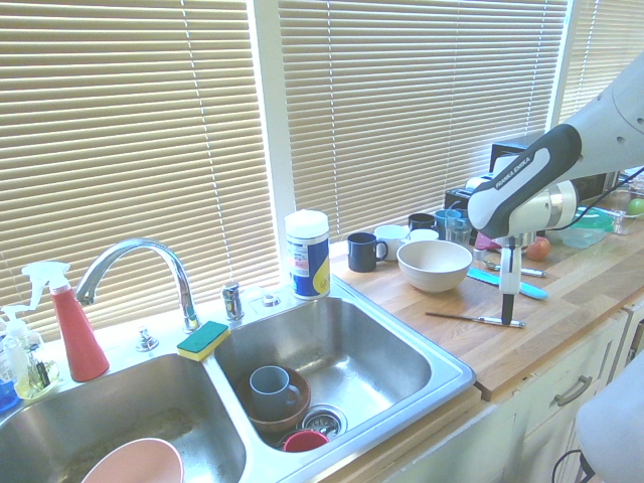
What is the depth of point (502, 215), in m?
0.637
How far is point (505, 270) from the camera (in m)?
0.749
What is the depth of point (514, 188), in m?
0.596
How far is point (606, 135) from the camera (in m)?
0.476
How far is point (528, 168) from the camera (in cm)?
56.5
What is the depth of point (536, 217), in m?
0.659
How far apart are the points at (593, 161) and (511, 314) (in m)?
0.409
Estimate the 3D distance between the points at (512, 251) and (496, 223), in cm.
11.9
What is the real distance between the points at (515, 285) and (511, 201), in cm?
21.4
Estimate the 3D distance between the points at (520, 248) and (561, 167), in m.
0.306
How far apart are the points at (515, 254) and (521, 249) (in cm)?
5.2
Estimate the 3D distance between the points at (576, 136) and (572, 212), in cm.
20.5
